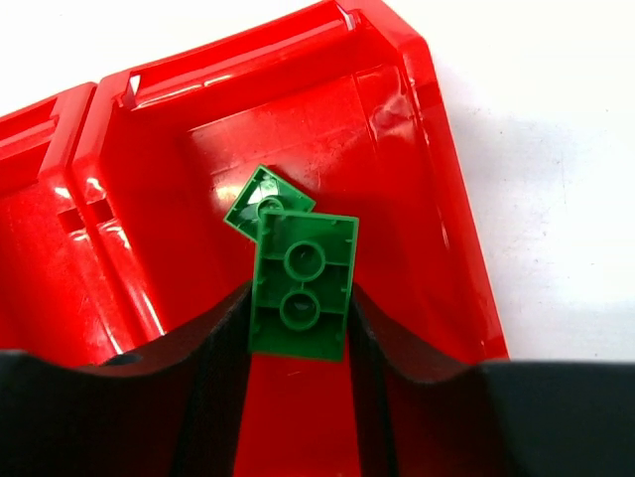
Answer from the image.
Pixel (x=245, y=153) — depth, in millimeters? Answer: 191 millimeters.
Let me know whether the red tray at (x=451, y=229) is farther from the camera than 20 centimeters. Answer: No.
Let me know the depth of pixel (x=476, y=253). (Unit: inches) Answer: 5.1 inches.
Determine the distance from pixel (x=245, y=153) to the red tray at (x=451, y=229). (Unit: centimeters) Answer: 10.8 centimeters.
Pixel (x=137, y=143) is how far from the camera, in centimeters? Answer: 15.5 centimeters.
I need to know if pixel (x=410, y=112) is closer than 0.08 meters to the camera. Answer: No.
